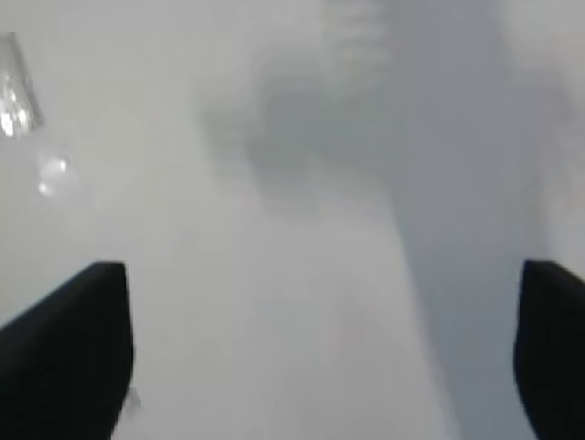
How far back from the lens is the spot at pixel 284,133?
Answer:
~0.267 metres
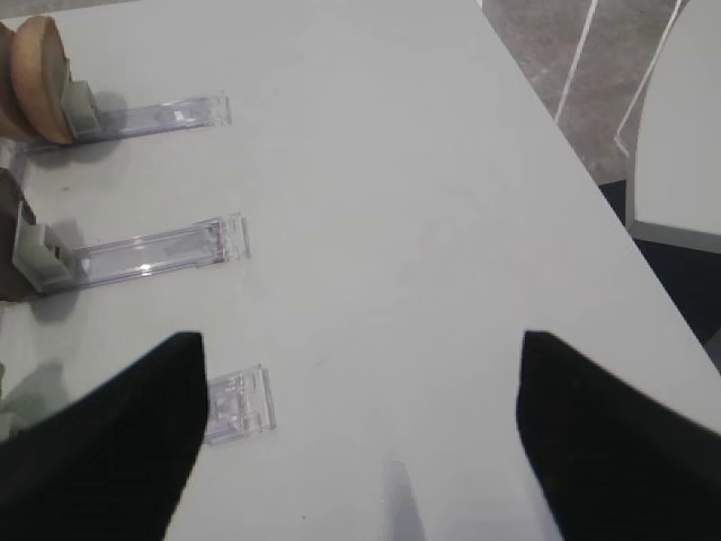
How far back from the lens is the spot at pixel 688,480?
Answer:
~0.064 metres
